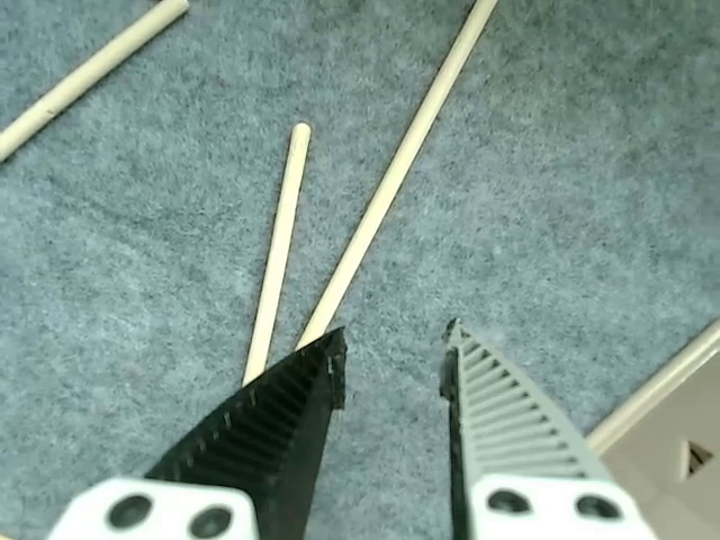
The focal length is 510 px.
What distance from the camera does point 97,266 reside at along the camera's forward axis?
15.3 cm

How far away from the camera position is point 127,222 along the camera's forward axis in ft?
0.503

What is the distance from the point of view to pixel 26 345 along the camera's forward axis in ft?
0.500

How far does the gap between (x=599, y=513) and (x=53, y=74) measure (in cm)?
17.0

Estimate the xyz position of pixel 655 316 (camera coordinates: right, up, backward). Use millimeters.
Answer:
(96, -16, -162)

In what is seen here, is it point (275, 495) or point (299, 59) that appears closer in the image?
point (275, 495)

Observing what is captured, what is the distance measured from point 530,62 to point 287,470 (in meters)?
0.134

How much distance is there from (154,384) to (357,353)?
0.204 feet

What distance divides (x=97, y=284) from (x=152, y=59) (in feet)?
0.225

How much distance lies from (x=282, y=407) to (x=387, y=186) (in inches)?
2.98

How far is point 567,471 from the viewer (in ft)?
0.261

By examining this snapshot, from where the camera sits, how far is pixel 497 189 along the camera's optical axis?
15.6 centimetres

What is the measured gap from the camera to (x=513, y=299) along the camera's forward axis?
159 millimetres

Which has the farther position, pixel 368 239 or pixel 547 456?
pixel 368 239

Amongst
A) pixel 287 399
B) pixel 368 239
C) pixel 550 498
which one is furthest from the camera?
pixel 368 239

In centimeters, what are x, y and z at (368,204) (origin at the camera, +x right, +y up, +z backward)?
(0.6, 1.8, -15.6)

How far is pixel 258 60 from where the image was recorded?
152 millimetres

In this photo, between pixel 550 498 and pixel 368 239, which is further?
pixel 368 239

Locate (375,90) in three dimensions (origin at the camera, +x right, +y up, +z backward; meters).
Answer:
(0.008, 0.052, -0.154)

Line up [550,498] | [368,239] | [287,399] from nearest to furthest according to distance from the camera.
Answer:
[550,498], [287,399], [368,239]

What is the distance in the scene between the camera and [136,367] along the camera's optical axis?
0.509ft

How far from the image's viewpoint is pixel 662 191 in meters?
0.159

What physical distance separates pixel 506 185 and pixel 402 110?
39 mm
